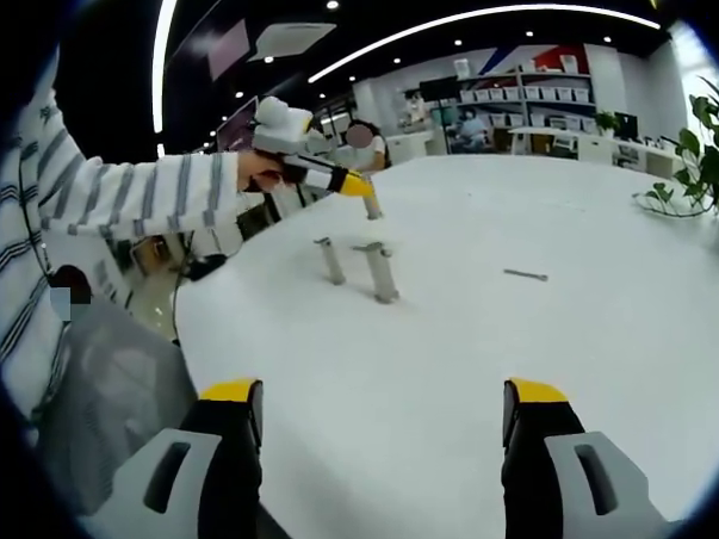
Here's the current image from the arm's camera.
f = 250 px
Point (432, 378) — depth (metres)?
Approx. 0.176 metres

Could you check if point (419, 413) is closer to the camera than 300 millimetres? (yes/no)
Yes

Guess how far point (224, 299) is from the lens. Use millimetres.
Approx. 384 millimetres

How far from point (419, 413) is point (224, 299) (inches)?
Approx. 14.1 inches

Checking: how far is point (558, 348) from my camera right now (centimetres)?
Approx. 15.2 centimetres

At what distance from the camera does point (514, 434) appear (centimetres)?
Approx. 7.0 centimetres

